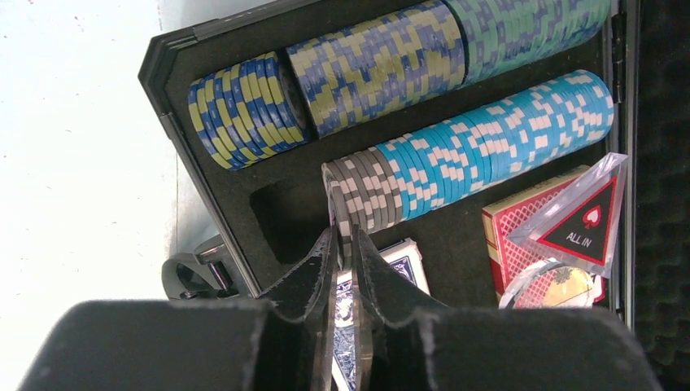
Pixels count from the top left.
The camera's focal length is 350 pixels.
(1) How big is the sideways gap from the hand to the case seen at column 194, row 155, and which way?
a. 0.06 metres to the right
b. 0.06 metres to the left
Solution: b
(2) Give me the side offset to the empty pocket seen at column 281, row 220, measured from the fingertips.
a. 0.03 metres to the right
b. 0.03 metres to the left
Solution: b
(3) Could you work out how far sideways the hand must move to line up with the grey chips seen at column 366, row 191?
Solution: 0.01 metres to the right
(4) Does the TCP fall short of the grey chips seen at column 366, row 191 after 0.04 metres along its heading?
a. No
b. Yes
Solution: a
(5) Tell me if the tool tip is pointed at the red card deck seen at column 508, row 236 with no more than 0.05 metres of miss.
a. No
b. Yes
Solution: a
(6) How far ahead, along the approach direction, is the red card deck seen at column 508, row 236 from the gripper fingers?
a. 0.02 metres
b. 0.04 metres
c. 0.03 metres
Solution: a
(7) Is the case seen at column 194, row 155 beyond where the jaws end up after a 0.01 metres advance along their pointing direction?
a. No
b. Yes
Solution: b
